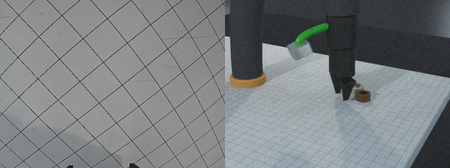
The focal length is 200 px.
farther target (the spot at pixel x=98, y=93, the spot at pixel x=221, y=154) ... the spot at pixel x=221, y=154
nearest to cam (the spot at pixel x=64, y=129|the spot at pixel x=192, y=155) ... the spot at pixel x=64, y=129
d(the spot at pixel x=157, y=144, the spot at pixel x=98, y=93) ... 6.0 cm
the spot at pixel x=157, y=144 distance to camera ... 14.1 cm
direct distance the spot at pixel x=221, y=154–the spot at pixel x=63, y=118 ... 14.1 cm
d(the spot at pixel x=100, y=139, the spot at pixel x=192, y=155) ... 8.0 cm
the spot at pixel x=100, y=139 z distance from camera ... 13.4 cm
